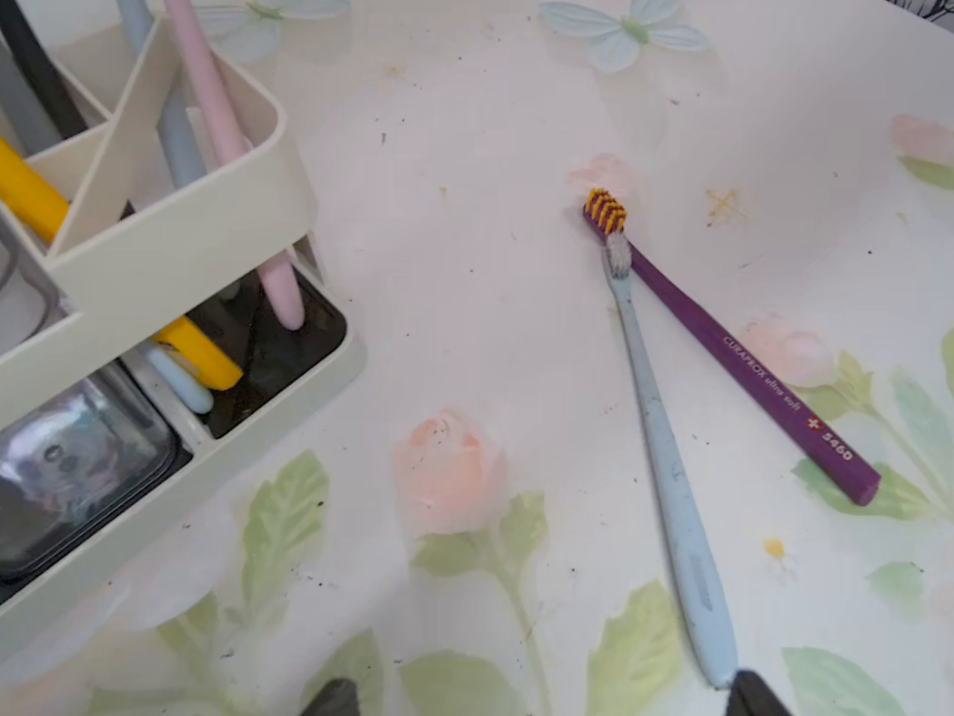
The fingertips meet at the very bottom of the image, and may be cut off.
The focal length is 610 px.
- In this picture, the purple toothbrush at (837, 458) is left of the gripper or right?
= right
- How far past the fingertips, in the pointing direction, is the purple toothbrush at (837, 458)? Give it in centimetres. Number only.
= 14.2
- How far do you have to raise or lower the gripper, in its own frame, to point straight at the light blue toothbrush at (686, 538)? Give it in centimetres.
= down: 6.8
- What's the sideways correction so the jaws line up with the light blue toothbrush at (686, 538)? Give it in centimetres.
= right: 5.1
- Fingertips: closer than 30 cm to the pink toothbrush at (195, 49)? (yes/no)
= Yes
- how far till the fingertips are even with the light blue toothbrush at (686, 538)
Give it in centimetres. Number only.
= 11.4
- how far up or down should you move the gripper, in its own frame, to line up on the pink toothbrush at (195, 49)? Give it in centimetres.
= up: 8.5
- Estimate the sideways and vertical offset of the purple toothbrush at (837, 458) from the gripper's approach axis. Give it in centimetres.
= right: 11.6, down: 5.4
